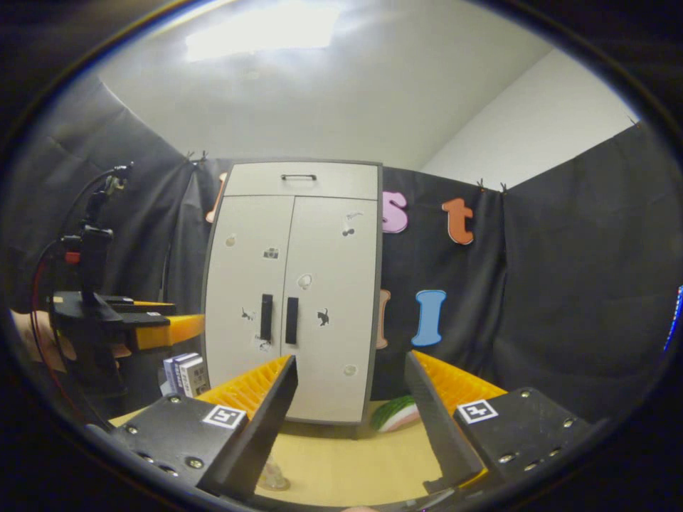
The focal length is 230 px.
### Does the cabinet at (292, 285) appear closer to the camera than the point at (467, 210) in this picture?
Yes

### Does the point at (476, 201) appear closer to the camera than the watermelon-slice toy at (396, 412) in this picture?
No

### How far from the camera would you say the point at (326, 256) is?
Estimated at 63.2 cm.

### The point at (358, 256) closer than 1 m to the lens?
Yes

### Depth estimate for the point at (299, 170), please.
71.4 cm, roughly.

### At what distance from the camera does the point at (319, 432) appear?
Its depth is about 60.2 cm.

